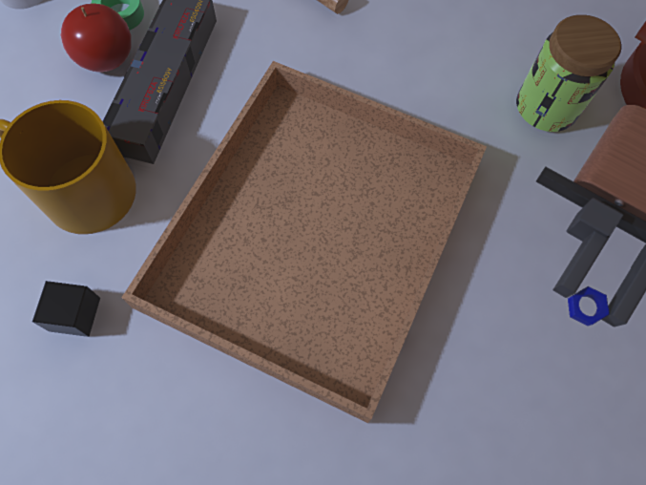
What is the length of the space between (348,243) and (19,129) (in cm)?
30.4

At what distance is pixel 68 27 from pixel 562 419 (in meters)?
0.584

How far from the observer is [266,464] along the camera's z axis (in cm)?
47.7

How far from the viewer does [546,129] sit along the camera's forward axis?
0.594 metres

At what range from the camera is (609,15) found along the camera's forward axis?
2.182 feet

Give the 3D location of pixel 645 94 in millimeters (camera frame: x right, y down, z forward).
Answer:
(326, -149, 584)

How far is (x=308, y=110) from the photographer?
1.984 ft

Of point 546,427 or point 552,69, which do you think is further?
point 552,69

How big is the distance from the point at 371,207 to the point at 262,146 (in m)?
0.127

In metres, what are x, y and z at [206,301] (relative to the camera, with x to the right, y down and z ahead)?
(-0.104, 0.053, 0.525)

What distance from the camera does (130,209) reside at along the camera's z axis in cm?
56.2

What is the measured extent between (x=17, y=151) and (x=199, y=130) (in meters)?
0.169

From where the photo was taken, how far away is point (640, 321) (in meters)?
0.527

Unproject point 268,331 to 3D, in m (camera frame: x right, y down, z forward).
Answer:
(-0.048, 0.079, 0.515)

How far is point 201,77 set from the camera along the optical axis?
0.622 metres

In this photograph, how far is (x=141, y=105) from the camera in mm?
564

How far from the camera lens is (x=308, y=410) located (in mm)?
493

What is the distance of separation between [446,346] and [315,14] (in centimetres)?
39.5

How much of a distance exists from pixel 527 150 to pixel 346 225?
0.206 metres
